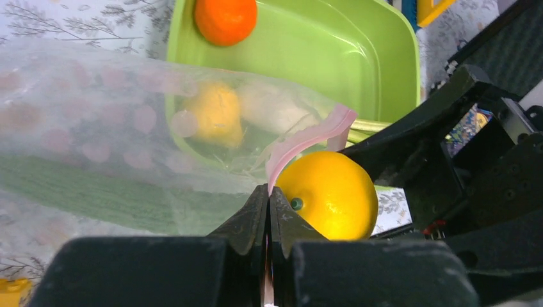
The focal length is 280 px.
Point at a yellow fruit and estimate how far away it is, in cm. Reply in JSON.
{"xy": [324, 183], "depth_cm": 14.1}
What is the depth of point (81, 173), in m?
0.304
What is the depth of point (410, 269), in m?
0.031
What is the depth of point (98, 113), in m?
0.315
